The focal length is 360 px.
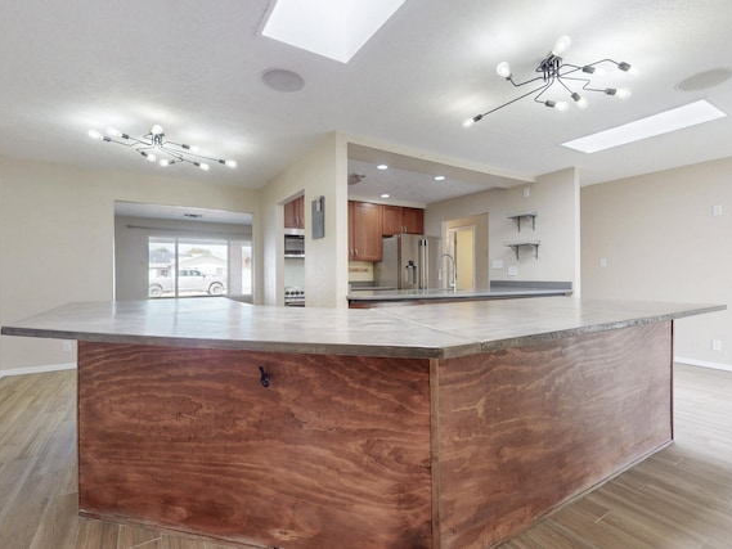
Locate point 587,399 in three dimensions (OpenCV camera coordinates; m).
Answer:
(1.01, 0.57, 1.62)

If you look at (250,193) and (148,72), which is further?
(250,193)

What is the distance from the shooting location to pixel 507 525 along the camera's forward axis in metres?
1.33

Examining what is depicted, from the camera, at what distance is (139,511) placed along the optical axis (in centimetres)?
142

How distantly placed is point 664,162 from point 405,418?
4726 mm

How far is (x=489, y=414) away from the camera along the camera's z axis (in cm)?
124

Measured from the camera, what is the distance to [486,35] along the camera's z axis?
6.03 feet

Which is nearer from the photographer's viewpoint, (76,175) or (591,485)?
(591,485)

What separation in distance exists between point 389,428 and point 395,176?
4032mm

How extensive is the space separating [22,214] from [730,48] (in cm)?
597

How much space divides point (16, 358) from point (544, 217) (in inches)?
244

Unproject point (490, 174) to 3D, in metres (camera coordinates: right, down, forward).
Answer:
(1.49, -1.20, 4.24)

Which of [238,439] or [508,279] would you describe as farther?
[508,279]

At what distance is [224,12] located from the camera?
5.49 feet

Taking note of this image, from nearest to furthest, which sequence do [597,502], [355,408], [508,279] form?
1. [355,408]
2. [597,502]
3. [508,279]

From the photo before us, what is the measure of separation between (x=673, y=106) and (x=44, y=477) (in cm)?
463

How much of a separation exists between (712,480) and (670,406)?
484 mm

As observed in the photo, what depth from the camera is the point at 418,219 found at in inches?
257

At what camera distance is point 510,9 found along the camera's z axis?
1.66 meters

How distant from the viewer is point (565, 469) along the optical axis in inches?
60.6

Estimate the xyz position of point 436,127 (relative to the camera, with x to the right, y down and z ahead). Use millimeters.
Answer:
(602, -1247, 3028)

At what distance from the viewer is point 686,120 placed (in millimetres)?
3054

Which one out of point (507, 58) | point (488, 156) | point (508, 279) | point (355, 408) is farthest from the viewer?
point (508, 279)
